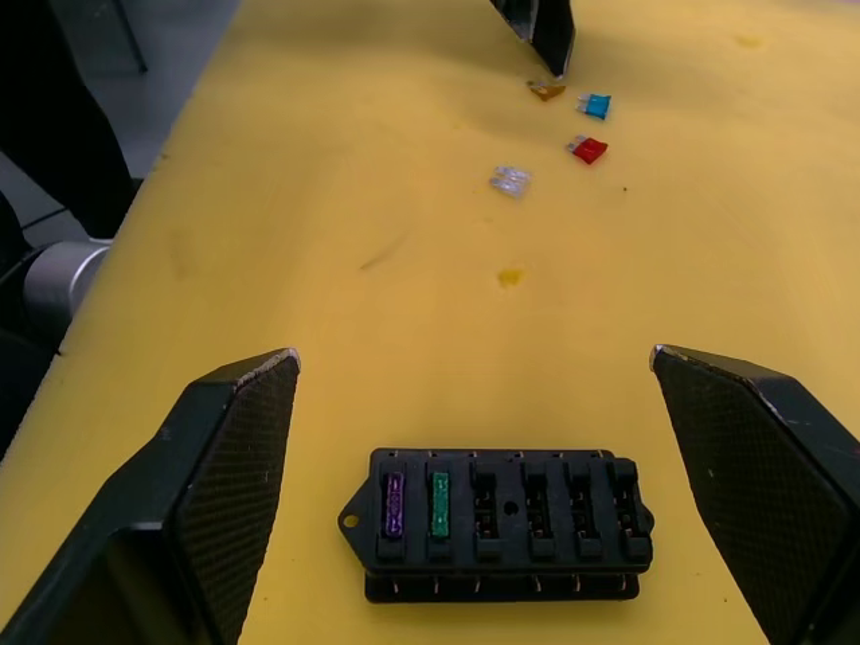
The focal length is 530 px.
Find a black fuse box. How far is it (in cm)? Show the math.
Pixel: (444, 524)
Edge pixels: (339, 525), (653, 525)
Size in the image = 653 − 339 = 314 px
True size ≈ 10.6 cm
Depth = focal length × true size ÷ size in the image = 530 × 10.6 ÷ 314 = 17.9 cm
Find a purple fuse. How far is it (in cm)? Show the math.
Pixel: (393, 480)
Edge pixels: (393, 536), (395, 473)
Size in the image = √((395 − 393)² + (536 − 473)²) = 63 px
True size ≈ 2.0 cm
Depth = focal length × true size ÷ size in the image = 530 × 2.0 ÷ 63 = 16.8 cm
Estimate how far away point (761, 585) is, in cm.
7.1
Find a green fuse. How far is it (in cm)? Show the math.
Pixel: (440, 477)
Edge pixels: (440, 473), (440, 536)
Size in the image = 536 − 473 = 63 px
True size ≈ 2.0 cm
Depth = focal length × true size ÷ size in the image = 530 × 2.0 ÷ 63 = 16.8 cm
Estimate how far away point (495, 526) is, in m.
0.171
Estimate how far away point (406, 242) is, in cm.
25.9
